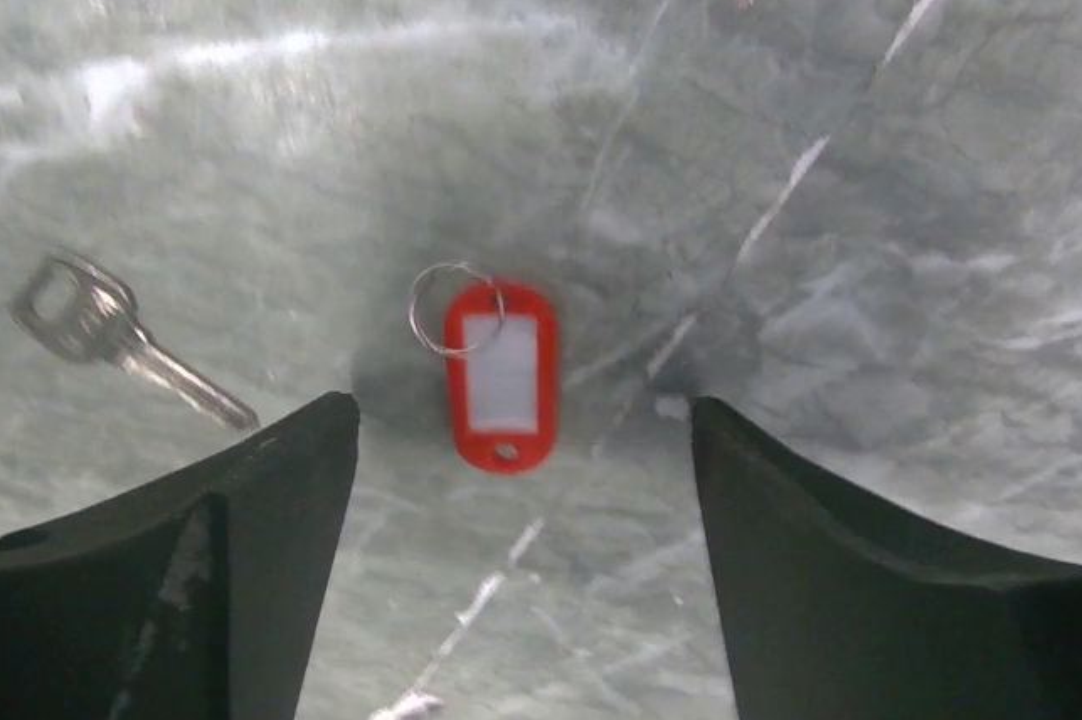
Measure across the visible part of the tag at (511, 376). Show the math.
Actual size ~ 2.3 cm
Endpoints: (447, 381), (558, 374)
Apparent size = sqrt((558 - 447)**2 + (381 - 374)**2) = 111 px
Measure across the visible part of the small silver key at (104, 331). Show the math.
Actual size ~ 4.6 cm
Endpoints: (33, 275), (217, 420)
Apparent size = sqrt((217 - 33)**2 + (420 - 275)**2) = 234 px
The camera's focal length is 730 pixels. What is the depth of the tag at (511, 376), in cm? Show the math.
Distance from the camera = focal length * actual size / apparent size = 730 * 2.3 / 111 = 15.1 cm
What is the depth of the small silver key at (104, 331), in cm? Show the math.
Distance from the camera = focal length * actual size / apparent size = 730 * 4.6 / 234 = 14.4 cm
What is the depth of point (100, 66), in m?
0.124
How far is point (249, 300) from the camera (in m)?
0.146
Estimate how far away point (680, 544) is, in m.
0.174
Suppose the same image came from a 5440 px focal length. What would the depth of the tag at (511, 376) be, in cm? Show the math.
Distance from the camera = focal length * actual size / apparent size = 5440 * 2.3 / 111 = 112.7 cm
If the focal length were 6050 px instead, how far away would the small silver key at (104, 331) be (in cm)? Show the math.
Distance from the camera = focal length * actual size / apparent size = 6050 * 4.6 / 234 = 118.9 cm
